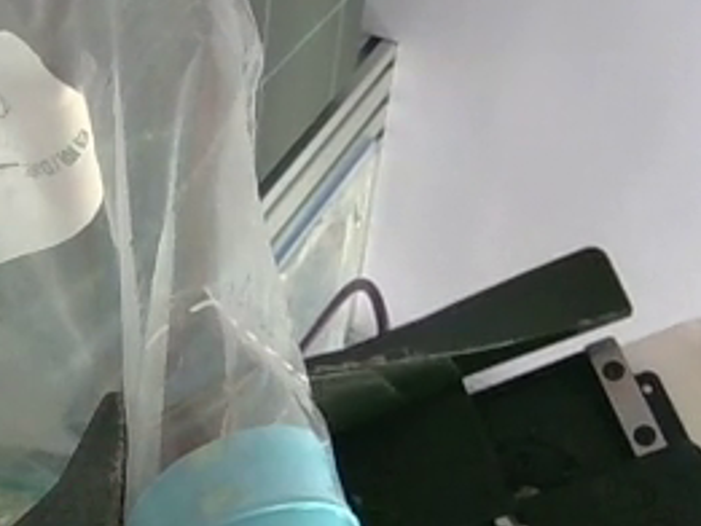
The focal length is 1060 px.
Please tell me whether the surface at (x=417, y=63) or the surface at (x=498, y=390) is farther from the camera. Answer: surface at (x=417, y=63)
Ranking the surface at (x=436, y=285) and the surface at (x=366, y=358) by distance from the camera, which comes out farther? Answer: surface at (x=436, y=285)
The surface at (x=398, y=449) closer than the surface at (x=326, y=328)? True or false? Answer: True
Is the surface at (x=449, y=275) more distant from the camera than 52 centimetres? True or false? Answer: True
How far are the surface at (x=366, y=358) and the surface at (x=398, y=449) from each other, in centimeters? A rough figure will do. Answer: 4
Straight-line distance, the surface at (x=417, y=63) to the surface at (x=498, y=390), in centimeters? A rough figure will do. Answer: 46
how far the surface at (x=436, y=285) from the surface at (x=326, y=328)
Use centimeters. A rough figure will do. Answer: 11
